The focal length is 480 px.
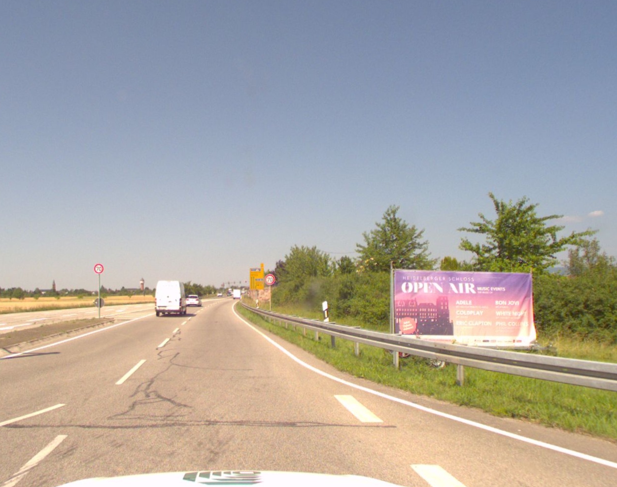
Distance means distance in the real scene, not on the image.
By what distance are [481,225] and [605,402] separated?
16.3m

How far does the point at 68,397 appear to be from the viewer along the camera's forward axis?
6504 mm

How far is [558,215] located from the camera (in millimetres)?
22133

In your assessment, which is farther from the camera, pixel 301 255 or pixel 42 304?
pixel 42 304

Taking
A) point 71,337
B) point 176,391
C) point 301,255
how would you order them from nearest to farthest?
point 176,391 → point 71,337 → point 301,255

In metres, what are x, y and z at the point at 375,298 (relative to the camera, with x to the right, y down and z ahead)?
(3.22, 2.86, 25.71)

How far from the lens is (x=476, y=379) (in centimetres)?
913

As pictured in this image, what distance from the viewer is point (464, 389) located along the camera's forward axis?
7486 millimetres

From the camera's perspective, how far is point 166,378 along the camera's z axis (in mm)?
8218

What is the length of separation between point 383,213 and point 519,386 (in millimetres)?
23410

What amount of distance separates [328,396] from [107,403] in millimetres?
3239

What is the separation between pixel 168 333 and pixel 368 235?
16.9 metres

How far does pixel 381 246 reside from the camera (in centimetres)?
3080

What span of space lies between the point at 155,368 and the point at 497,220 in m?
17.3

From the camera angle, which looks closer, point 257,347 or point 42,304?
point 257,347

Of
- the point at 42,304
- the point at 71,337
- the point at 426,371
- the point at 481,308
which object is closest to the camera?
the point at 426,371

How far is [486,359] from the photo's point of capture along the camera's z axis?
7.38 m

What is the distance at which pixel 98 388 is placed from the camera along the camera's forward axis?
713 cm

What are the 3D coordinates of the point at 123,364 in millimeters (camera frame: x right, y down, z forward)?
(-4063, 2619, 9762)

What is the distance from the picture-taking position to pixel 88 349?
12448 millimetres

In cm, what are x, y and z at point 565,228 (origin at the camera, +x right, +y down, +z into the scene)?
(1055, -48, 2302)

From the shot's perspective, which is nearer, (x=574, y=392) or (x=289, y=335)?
(x=574, y=392)

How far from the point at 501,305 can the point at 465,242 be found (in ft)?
35.1
